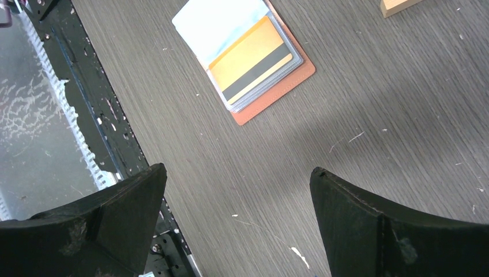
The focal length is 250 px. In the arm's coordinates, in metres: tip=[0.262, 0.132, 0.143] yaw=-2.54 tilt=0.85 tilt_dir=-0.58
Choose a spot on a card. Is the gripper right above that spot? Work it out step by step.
Card: pixel (259, 54)
Spot straight below the gripper: (287, 145)
Error right in the picture ≈ -0.026 m
Error up in the picture ≈ 0.096 m
Picture right, in the arm's axes = (cos(yaw), sin(yaw)) = (cos(-2.54), sin(-2.54)) = (-0.824, -0.566)
Picture up, in the arm's axes = (-sin(yaw), cos(yaw)) = (0.566, -0.824)
Move = error right * picture right + error up * picture up = -0.026 * (-0.824, -0.566) + 0.096 * (0.566, -0.824) = (0.076, -0.064) m
New position = tip + move = (0.262, 0.132) + (0.076, -0.064) = (0.338, 0.068) m
Length of the move = sqrt(0.076^2 + (-0.064)^2) = 0.099 m
Lined up (within 0.02 m)? 0.099 >= 0.02, so no
